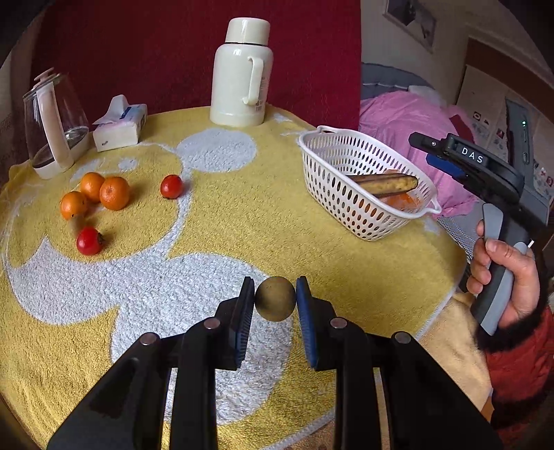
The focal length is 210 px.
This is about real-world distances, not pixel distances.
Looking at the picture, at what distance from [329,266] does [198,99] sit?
87.5 centimetres

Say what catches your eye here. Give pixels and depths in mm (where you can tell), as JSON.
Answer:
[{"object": "glass kettle", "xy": [52, 121]}, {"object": "white basket", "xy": [332, 166]}, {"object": "tissue pack", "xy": [118, 128], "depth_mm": 274}, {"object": "dark banana", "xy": [388, 182], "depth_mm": 209}, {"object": "round brown kiwi", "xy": [276, 298], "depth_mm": 105}, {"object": "cream thermos", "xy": [242, 69], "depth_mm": 319}]

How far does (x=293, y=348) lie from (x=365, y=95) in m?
1.668

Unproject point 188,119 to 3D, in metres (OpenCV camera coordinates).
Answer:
(-0.193, -0.244, 0.404)

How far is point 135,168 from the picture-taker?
0.250m

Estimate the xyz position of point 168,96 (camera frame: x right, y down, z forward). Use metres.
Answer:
(-0.436, -0.545, 0.671)

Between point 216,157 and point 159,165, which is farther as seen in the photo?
point 216,157

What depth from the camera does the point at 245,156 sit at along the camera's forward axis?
0.315m

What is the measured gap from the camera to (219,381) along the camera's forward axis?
0.376 ft

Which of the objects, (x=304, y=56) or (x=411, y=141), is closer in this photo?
(x=411, y=141)

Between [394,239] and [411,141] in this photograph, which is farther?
[394,239]

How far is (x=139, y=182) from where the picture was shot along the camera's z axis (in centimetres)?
23.8

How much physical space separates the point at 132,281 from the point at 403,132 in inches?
52.18

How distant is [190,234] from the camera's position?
0.659ft

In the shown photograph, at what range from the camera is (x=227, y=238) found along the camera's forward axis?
205 mm

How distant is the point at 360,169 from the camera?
1.034ft

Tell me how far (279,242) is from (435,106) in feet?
5.855

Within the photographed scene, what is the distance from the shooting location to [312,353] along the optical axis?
6.9 cm
